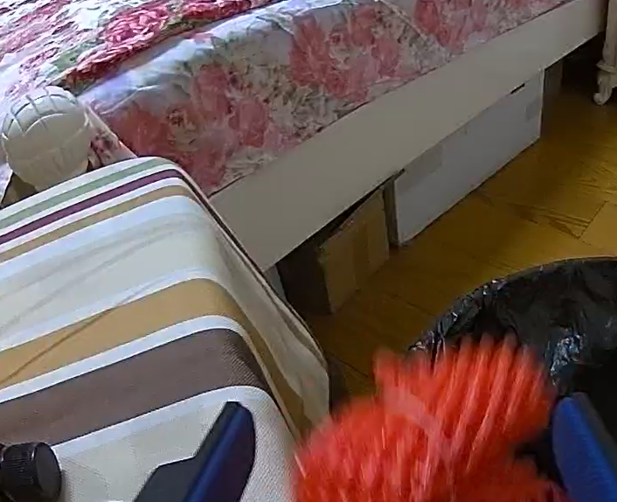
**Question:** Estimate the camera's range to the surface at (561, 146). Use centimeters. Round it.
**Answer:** 143 cm

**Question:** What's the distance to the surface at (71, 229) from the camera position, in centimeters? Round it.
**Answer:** 28 cm

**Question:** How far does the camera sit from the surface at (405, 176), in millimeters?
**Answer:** 1082 mm

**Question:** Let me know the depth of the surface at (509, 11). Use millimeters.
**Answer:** 1036 mm

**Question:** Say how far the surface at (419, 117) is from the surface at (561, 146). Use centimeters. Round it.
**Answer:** 70 cm

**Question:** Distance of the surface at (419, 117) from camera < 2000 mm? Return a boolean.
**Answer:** true

